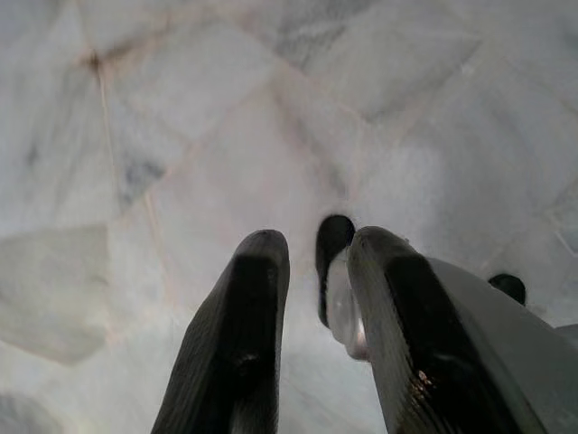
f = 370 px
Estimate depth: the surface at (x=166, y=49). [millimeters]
676 millimeters
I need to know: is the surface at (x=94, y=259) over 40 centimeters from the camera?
yes
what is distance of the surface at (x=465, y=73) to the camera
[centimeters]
62.9 centimeters
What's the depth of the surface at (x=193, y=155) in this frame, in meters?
0.665 meters
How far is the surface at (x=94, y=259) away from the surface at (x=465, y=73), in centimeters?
74.2 centimeters
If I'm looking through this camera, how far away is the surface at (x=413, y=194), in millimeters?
628 millimeters
